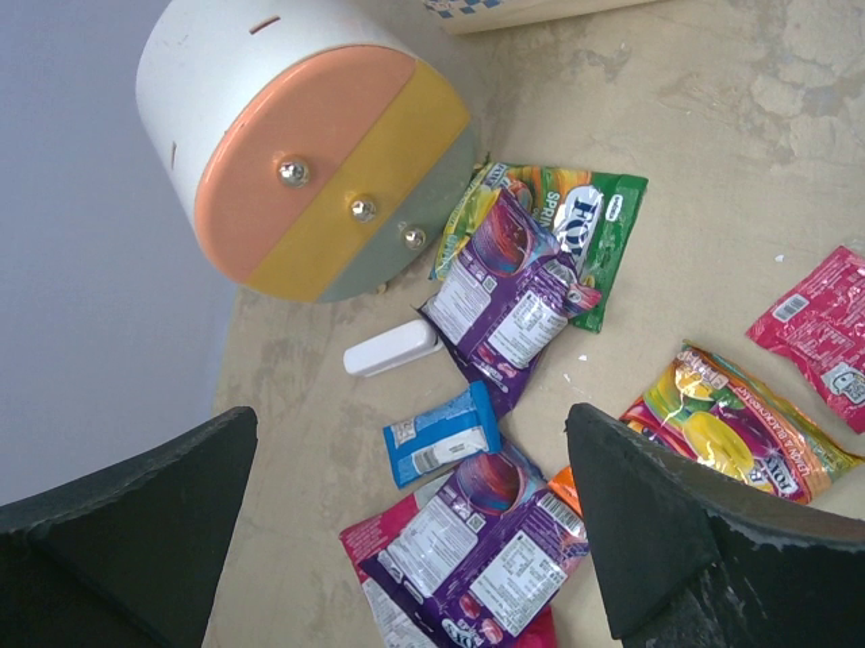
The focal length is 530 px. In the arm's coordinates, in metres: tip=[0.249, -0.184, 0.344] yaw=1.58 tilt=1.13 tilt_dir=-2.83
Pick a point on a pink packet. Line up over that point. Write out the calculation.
Pink packet: pixel (812, 327)
Where the gripper would land: (643, 433)
Error right in the picture ≈ 0.122 m
Error up in the picture ≈ 0.072 m
Picture right, in the arm's axes = (cos(yaw), sin(yaw)) = (cos(1.58), sin(1.58)) = (-0.009, 1.000)
Picture up, in the arm's axes = (-sin(yaw), cos(yaw)) = (-1.000, -0.009)
Move = error right × picture right + error up × picture up = 0.122 × (-0.009, 1.000) + 0.072 × (-1.000, -0.009) = (-0.073, 0.121) m
Goal = tip + move = (0.249, -0.184) + (-0.073, 0.121) = (0.176, -0.063) m
Length of the move = √((-0.073)² + 0.121²) = 0.141 m
Lined up before moving (within 0.02 m)? 0.141 ≥ 0.02, so no
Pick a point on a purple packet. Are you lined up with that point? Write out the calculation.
Purple packet: pixel (508, 296)
Where the gripper would land: (643, 433)
Error right in the picture ≈ -0.089 m
Error up in the picture ≈ 0.113 m
Picture right, in the arm's axes = (cos(yaw), sin(yaw)) = (cos(1.58), sin(1.58)) = (-0.009, 1.000)
Picture up, in the arm's axes = (-sin(yaw), cos(yaw)) = (-1.000, -0.009)
Move = error right × picture right + error up × picture up = -0.089 × (-0.009, 1.000) + 0.113 × (-1.000, -0.009) = (-0.112, -0.090) m
Goal = tip + move = (0.249, -0.184) + (-0.112, -0.090) = (0.137, -0.274) m
Length of the move = √((-0.112)² + (-0.090)²) = 0.144 m
Lined up (within 0.02 m)? 0.144 ≥ 0.02, so no
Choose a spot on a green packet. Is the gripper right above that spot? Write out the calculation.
Green packet: pixel (589, 208)
Where the gripper would land: (643, 433)
Error right in the picture ≈ -0.025 m
Error up in the picture ≈ 0.190 m
Picture right, in the arm's axes = (cos(yaw), sin(yaw)) = (cos(1.58), sin(1.58)) = (-0.009, 1.000)
Picture up, in the arm's axes = (-sin(yaw), cos(yaw)) = (-1.000, -0.009)
Move = error right × picture right + error up × picture up = -0.025 × (-0.009, 1.000) + 0.190 × (-1.000, -0.009) = (-0.190, -0.027) m
Goal = tip + move = (0.249, -0.184) + (-0.190, -0.027) = (0.059, -0.211) m
Length of the move = √((-0.190)² + (-0.027)²) = 0.192 m
Lined up (within 0.02 m)? 0.192 ≥ 0.02, so no
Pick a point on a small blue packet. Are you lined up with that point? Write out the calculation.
Small blue packet: pixel (457, 431)
Where the gripper would land: (643, 433)
Error right in the picture ≈ -0.149 m
Error up in the picture ≈ 0.002 m
Picture right, in the arm's axes = (cos(yaw), sin(yaw)) = (cos(1.58), sin(1.58)) = (-0.009, 1.000)
Picture up, in the arm's axes = (-sin(yaw), cos(yaw)) = (-1.000, -0.009)
Move = error right × picture right + error up × picture up = -0.149 × (-0.009, 1.000) + 0.002 × (-1.000, -0.009) = (-0.001, -0.149) m
Goal = tip + move = (0.249, -0.184) + (-0.001, -0.149) = (0.248, -0.333) m
Length of the move = √((-0.001)² + (-0.149)²) = 0.149 m
Lined up (within 0.02 m)? 0.149 ≥ 0.02, so no
